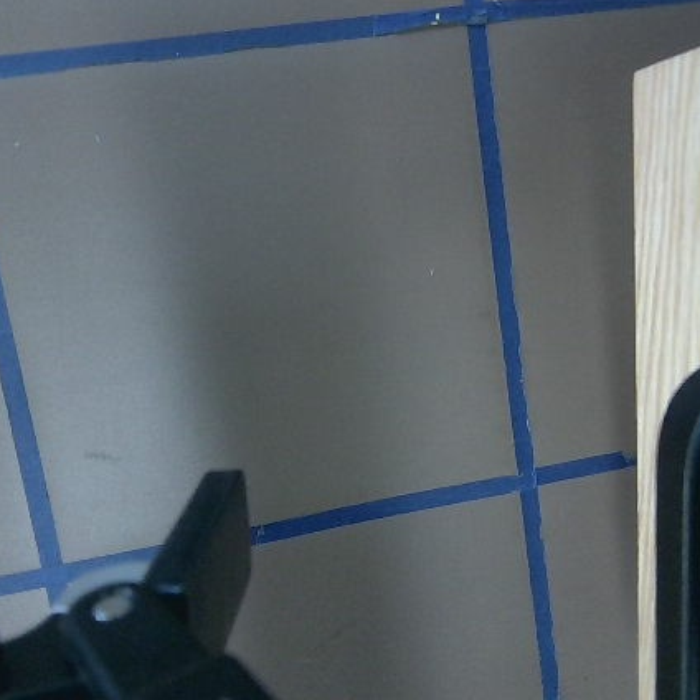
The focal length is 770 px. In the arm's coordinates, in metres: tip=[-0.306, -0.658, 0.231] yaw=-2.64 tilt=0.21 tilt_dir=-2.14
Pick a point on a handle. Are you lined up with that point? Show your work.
Handle: pixel (699, 535)
Spot straight below the gripper: (372, 331)
Error right in the image ≈ 0.035 m
Error up in the image ≈ -0.003 m
Image right, in the arm's axes = (cos(yaw), sin(yaw)) = (cos(-2.64), sin(-2.64)) = (-0.877, -0.481)
Image up, in the arm's axes = (-sin(yaw), cos(yaw)) = (0.481, -0.877)
Move = error right * image right + error up * image up = 0.035 * (-0.877, -0.481) + (-0.003) * (0.481, -0.877) = (-0.032, -0.014) m
Target = tip + move = (-0.306, -0.658) + (-0.032, -0.014) = (-0.338, -0.672) m
Length of the move = sqrt((-0.032)^2 + (-0.014)^2) = 0.035 m
Lined up (within 0.02 m)? 0.035 >= 0.02, so no
